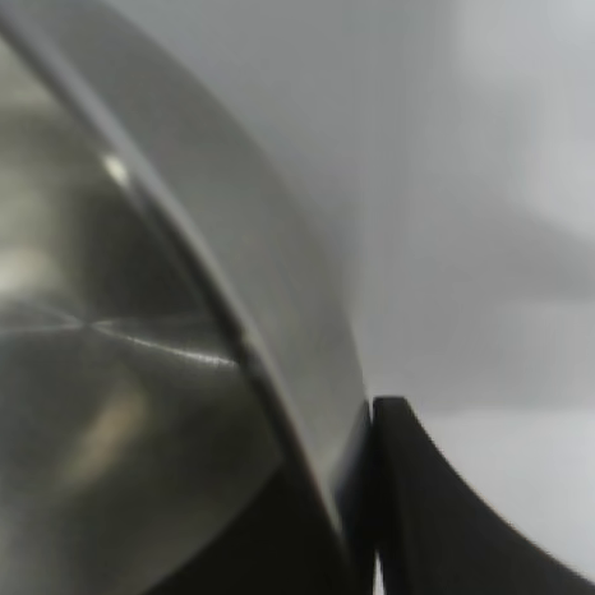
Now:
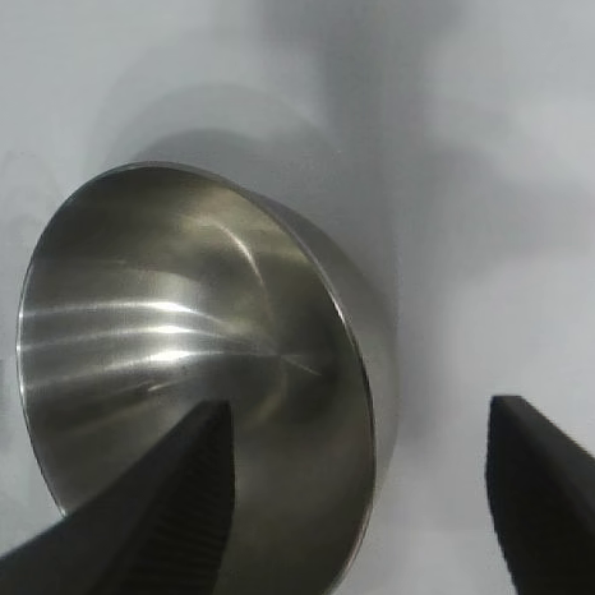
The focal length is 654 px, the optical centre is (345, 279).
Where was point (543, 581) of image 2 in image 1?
on the gripper
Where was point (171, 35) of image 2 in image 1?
out of view
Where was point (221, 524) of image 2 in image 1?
on the gripper
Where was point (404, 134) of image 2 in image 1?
out of view
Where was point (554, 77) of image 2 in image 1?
out of view
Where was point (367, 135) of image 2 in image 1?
out of view
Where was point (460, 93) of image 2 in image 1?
out of view
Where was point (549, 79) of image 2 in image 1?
out of view
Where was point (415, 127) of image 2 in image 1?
out of view
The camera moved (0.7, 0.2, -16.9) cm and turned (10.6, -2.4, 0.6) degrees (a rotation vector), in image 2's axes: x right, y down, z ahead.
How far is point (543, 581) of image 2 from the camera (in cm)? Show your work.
Match in image 1: it moves with the camera, so can't triangulate
Depth by eye ≈ 9.3 cm
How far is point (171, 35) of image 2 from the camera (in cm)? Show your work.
Match in image 1: out of view, so can't triangulate
Depth by eye ≈ 23.9 cm
